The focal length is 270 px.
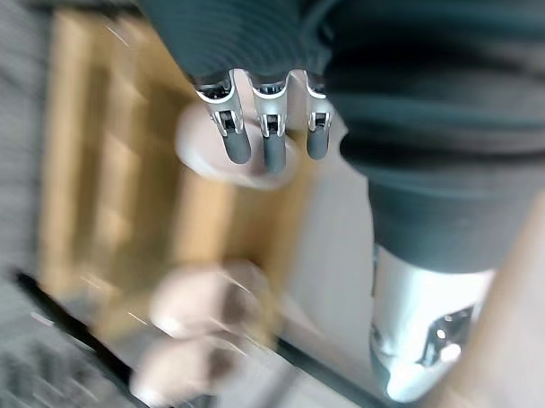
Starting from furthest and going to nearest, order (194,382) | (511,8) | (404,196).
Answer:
(194,382) > (404,196) > (511,8)

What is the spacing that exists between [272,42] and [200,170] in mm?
289

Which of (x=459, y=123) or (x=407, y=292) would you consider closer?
(x=459, y=123)

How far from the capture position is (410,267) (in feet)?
0.372

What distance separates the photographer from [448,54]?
0.163 ft

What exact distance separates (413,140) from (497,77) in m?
0.020

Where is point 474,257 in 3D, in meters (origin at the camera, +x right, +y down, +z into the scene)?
(0.077, 0.020, 0.099)

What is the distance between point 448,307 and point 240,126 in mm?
152

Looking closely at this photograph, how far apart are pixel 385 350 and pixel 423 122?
0.137 metres

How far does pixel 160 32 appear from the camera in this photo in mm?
73

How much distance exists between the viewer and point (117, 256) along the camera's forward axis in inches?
18.86

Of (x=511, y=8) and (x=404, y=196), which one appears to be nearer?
(x=511, y=8)

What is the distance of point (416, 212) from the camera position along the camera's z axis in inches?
3.58

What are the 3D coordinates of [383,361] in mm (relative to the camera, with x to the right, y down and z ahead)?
(64, 92, 153)

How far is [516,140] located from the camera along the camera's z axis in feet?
0.196

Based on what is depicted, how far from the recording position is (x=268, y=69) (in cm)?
7.6

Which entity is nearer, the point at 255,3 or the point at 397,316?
the point at 255,3

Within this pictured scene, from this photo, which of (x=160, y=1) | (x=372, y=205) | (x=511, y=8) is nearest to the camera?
(x=511, y=8)

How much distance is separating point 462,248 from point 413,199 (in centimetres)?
3.1

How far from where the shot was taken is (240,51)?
6.9 centimetres

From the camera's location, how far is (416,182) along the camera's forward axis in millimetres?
70

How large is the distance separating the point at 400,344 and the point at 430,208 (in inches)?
3.64

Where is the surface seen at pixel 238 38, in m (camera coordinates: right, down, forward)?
(-0.008, -0.038, 0.064)
